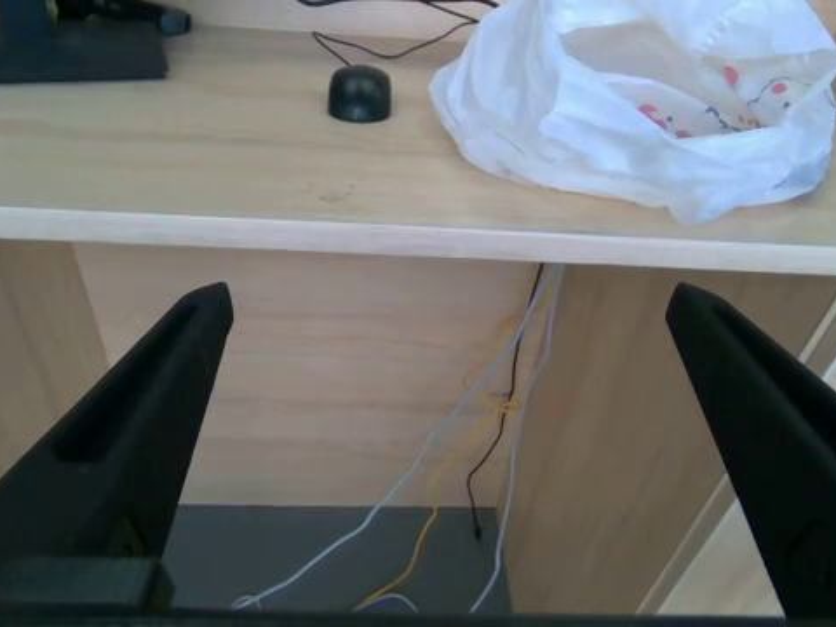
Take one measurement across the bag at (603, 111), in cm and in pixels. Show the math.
Actual size ≈ 27.9 cm
Edge pixels: (438, 111), (835, 111)
Size in the image = 835 − 438 = 397 px
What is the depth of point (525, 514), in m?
0.983
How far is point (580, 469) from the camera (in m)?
0.751
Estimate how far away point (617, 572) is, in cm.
64.9
